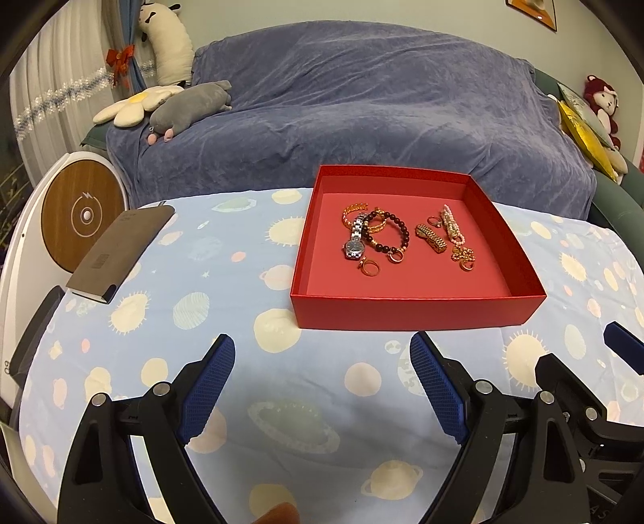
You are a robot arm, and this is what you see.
Q1. Work out which of the dark notebook at pixel <120, 250> and the blue-covered sofa at pixel <362, 113> is closer to the camera.
A: the blue-covered sofa
B: the dark notebook
A1. B

Q2. Give me the difference in range between point <187, 218> and the shallow red box at pixel <414, 312>, the first being farther.
A: 36.6 centimeters
B: 17.4 centimeters
A2. B

Q3. How far is the silver watch at pixel <355, 241> from where the picture was taken?
A: 28.9 centimeters
B: 49.4 centimeters
A3. A

Q4. what's the real distance the dark notebook at pixel <120, 250> to the silver watch at pixel <355, 241>
A: 71.0 centimeters
B: 281.5 centimeters
C: 141.4 centimeters
D: 35.7 centimeters
A4. D

